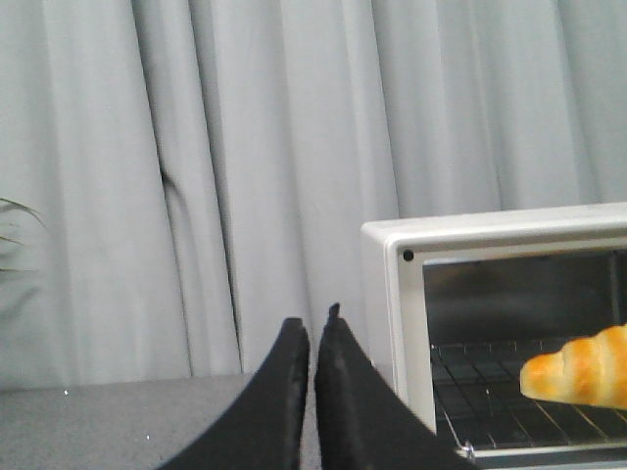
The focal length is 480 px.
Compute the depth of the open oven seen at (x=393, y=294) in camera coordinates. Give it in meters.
The estimated depth of the open oven seen at (x=393, y=294) from the camera is 0.339 meters.
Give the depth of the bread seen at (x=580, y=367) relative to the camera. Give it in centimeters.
The bread seen at (x=580, y=367) appears at a camera distance of 33.4 centimeters.
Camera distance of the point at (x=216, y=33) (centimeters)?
From the viewpoint of this photo, the point at (x=216, y=33) is 68.3 centimeters away.
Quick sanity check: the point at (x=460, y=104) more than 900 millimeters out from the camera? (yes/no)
no
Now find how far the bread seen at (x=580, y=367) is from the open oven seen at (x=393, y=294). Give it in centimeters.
A straight line from the open oven seen at (x=393, y=294) to the bread seen at (x=580, y=367) would be 13.6 centimeters long.
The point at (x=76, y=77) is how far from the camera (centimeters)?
The point at (x=76, y=77) is at a depth of 69.3 centimeters.
